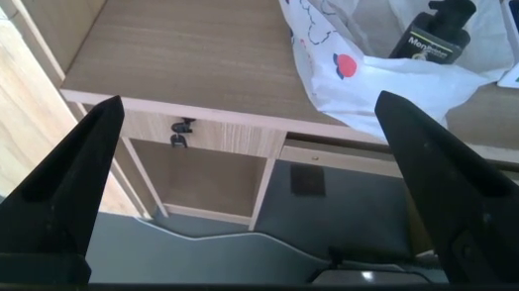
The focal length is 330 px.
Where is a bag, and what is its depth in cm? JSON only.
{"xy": [376, 29], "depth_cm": 51.1}
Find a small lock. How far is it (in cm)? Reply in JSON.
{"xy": [180, 129], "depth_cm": 47.3}
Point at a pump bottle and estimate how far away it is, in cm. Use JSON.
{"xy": [434, 32], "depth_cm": 36.8}
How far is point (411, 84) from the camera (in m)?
0.34
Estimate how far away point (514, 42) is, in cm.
42.8
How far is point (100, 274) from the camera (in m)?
0.98
